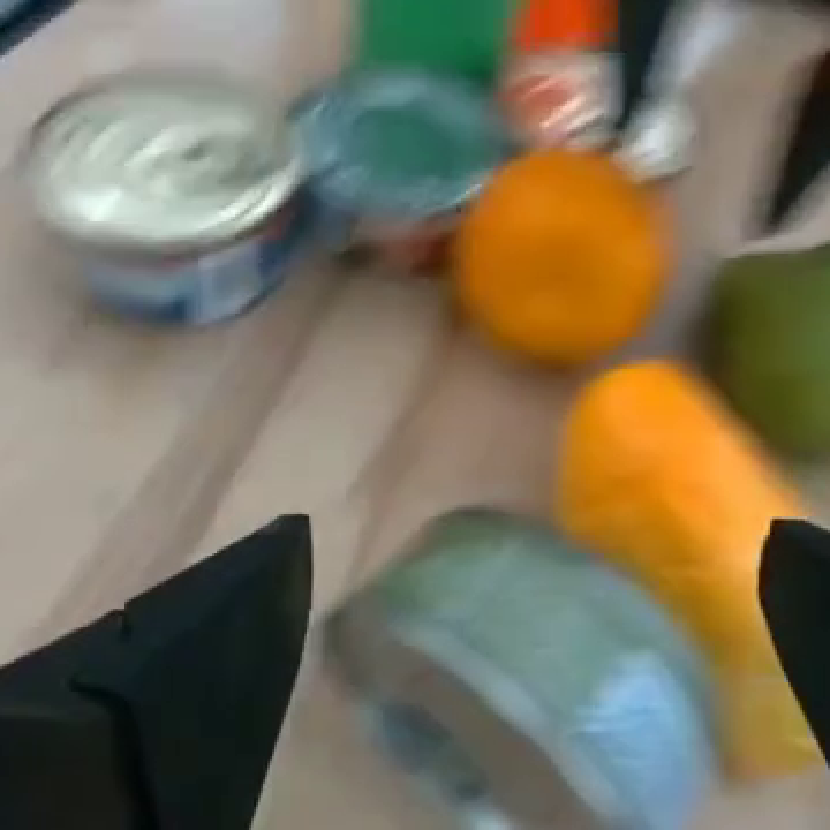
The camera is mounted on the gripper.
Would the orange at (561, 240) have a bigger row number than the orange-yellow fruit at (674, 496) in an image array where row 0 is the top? No.
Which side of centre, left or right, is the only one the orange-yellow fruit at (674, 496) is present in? Right.
